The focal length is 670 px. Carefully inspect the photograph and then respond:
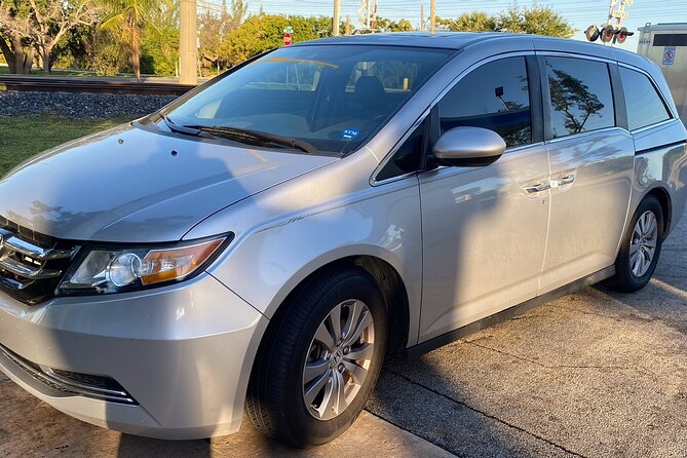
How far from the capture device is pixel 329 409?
9.52 feet

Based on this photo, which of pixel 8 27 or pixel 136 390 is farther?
pixel 8 27

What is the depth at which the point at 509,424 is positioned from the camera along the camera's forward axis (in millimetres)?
3205

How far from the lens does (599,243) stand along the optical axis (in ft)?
14.3

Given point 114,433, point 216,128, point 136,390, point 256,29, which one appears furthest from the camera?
point 256,29

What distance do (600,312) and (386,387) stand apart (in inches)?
80.1

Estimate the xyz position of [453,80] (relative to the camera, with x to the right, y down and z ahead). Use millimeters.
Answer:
(556, -751, 3393)

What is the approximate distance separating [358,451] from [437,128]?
1550mm

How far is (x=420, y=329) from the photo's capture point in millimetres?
3270

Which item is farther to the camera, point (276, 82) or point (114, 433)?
point (276, 82)

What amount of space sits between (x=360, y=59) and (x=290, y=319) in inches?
70.1

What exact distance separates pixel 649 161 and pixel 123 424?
3.87 meters

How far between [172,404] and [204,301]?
1.30ft

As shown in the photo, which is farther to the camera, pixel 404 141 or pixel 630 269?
pixel 630 269

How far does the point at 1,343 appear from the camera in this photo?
2.70m

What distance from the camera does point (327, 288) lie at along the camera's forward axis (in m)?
2.71

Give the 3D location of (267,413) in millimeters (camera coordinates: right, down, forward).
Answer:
(-302, 733, 2666)

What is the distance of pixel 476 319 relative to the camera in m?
3.59

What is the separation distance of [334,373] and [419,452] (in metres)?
0.51

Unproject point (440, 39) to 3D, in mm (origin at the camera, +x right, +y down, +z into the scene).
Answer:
(545, -1069, 3781)

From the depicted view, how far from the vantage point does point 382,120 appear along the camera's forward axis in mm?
3172

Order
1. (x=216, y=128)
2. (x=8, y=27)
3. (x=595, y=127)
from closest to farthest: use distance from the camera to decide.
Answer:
(x=216, y=128)
(x=595, y=127)
(x=8, y=27)

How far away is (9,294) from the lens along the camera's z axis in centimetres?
260
